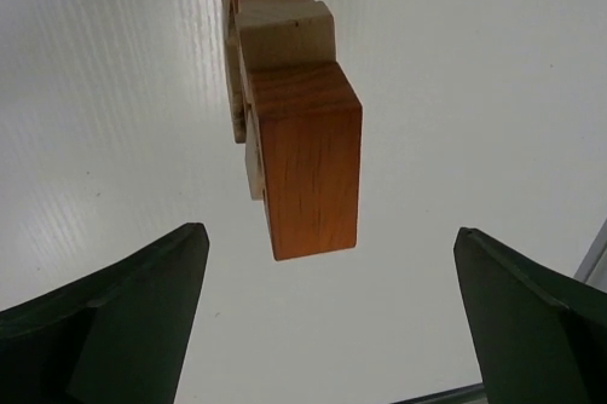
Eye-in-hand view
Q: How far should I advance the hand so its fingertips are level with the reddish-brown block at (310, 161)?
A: Roughly 1.3 cm ahead of the tips.
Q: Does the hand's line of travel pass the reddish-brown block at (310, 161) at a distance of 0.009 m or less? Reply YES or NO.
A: NO
